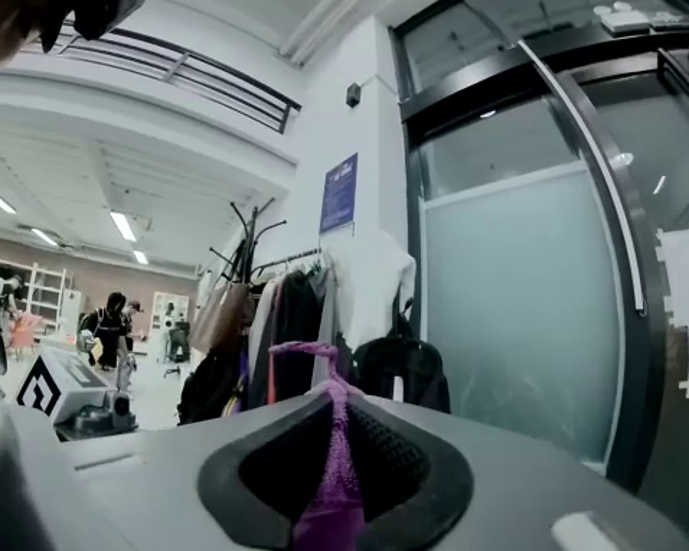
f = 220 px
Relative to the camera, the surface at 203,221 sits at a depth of 9.9 feet.
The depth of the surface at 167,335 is 13.2 feet.
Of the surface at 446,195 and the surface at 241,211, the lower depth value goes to the surface at 446,195.
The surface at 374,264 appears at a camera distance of 2.4 feet.
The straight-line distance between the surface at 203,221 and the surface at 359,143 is 9.5 feet.
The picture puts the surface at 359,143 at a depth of 3.9 feet.
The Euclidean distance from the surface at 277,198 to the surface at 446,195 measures 5.0 feet.
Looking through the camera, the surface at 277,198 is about 6.6 feet away.
